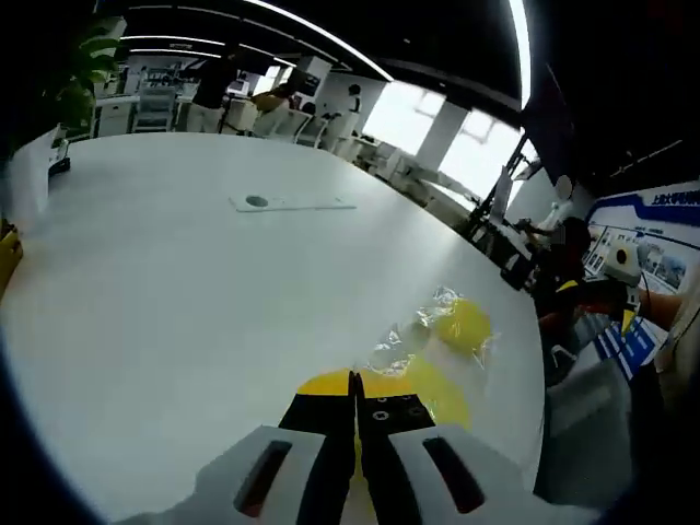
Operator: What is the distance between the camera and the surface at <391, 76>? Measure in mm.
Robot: 4322 millimetres
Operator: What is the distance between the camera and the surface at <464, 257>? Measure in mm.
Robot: 625 millimetres
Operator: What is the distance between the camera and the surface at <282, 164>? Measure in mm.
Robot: 605 millimetres
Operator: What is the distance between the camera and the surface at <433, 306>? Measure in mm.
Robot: 331 millimetres
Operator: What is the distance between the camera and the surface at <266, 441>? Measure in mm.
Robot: 48 millimetres
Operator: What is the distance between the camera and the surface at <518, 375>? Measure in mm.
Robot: 278 millimetres
